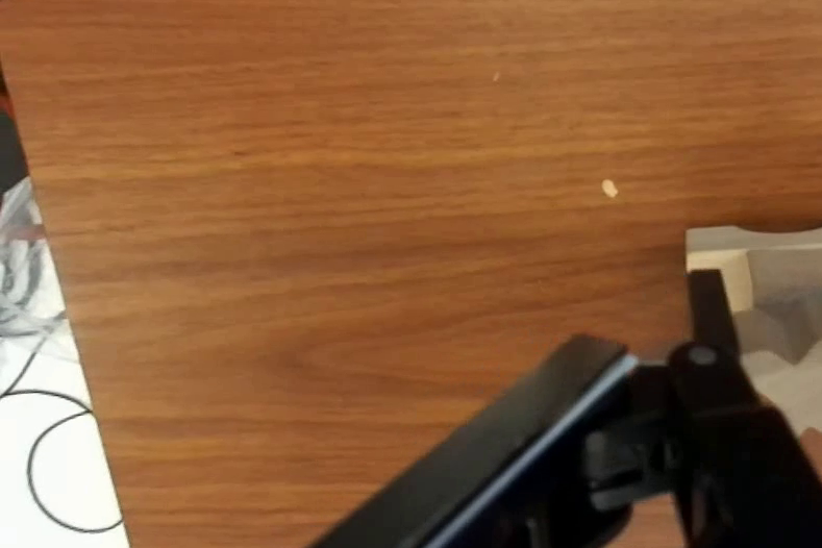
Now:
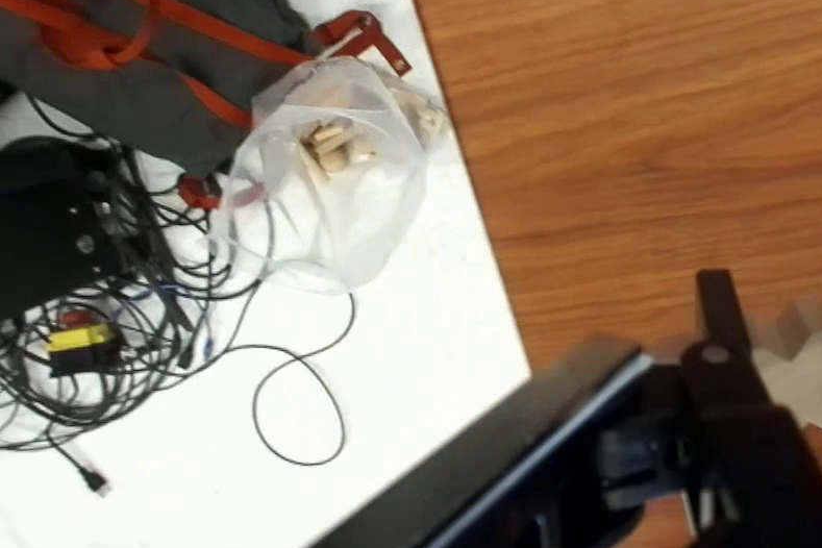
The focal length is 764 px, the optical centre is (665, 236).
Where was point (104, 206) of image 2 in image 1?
out of view
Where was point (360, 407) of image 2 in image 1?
hidden
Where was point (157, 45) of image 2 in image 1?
out of view
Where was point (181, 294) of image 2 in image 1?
out of view
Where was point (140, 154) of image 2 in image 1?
out of view
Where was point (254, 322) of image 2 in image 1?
[43, 368]
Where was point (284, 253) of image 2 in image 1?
hidden
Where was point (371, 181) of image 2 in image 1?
hidden
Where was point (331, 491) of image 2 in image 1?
out of view
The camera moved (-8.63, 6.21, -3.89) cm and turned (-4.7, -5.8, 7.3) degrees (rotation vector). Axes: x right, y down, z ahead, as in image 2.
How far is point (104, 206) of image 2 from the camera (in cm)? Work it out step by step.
In image 1: out of view, so can't triangulate
Estimated depth ≈ 112.6 cm
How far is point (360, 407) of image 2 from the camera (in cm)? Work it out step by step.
In image 1: hidden, so can't triangulate
Estimated depth ≈ 128.1 cm
